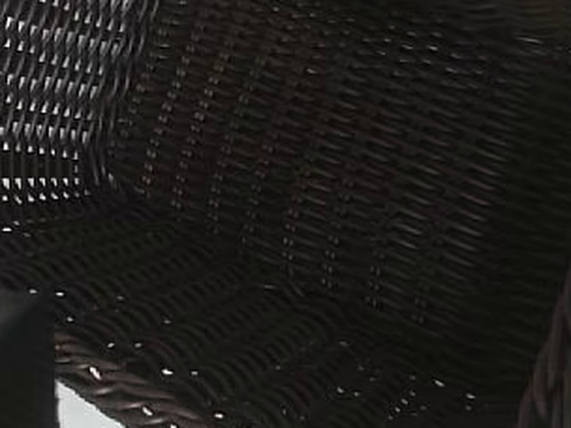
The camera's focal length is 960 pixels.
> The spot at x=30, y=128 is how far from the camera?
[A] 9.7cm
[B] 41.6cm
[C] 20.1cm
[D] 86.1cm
[B] 41.6cm
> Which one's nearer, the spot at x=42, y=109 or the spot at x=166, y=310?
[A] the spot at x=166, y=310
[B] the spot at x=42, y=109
[A] the spot at x=166, y=310
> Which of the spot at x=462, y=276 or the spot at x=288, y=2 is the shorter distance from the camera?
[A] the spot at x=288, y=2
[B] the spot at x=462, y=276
[B] the spot at x=462, y=276
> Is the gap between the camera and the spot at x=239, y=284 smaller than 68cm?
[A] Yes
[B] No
[A] Yes
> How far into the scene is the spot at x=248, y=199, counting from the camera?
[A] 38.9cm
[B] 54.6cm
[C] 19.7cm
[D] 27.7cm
[A] 38.9cm
